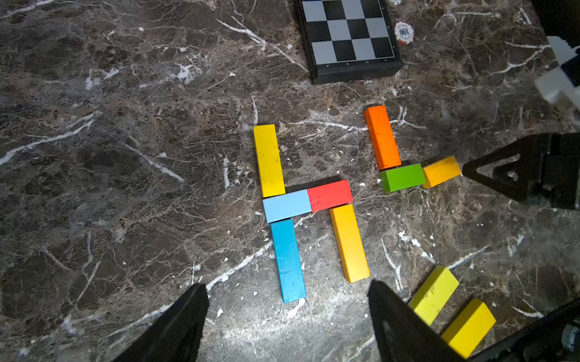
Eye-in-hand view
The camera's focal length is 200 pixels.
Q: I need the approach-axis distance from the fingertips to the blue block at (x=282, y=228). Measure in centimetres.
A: 13.9 centimetres
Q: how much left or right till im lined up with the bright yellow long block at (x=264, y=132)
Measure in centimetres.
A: 2.7 centimetres to the left
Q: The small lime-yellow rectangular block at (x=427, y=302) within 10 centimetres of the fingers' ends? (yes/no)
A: no
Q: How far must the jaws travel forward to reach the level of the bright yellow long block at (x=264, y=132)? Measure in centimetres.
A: 20.6 centimetres
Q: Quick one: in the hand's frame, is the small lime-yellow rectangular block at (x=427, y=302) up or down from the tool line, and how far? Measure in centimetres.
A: 17.7 centimetres down
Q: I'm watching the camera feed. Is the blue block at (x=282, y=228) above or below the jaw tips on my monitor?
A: above
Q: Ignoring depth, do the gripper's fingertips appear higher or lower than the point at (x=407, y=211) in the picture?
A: lower
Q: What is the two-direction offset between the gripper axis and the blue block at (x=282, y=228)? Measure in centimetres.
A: 0.3 centimetres to the left, then 8.3 centimetres down
